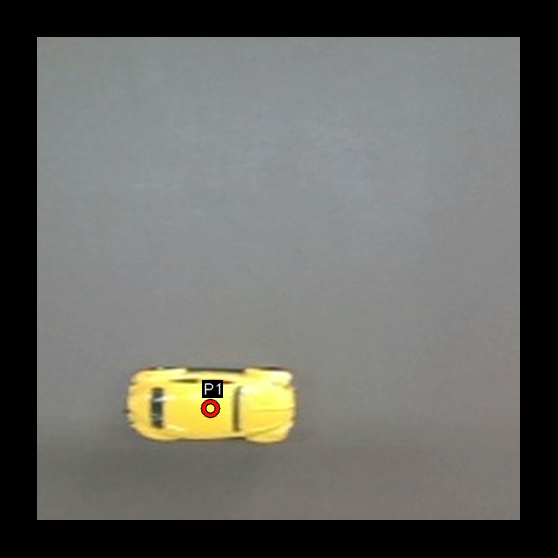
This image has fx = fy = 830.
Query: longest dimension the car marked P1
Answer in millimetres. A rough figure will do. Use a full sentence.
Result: Tip to tip, the car marked P1 measures about 109 mm.
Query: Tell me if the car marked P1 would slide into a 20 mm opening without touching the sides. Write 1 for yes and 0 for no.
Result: 0
